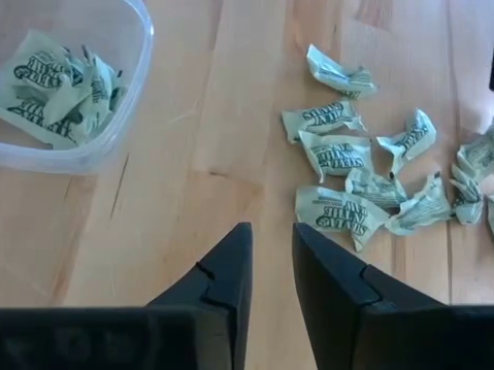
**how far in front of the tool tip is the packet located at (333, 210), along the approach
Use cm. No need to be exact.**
8 cm.

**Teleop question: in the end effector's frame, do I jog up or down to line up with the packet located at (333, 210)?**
Down.

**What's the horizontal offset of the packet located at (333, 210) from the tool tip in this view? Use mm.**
Right: 38 mm.

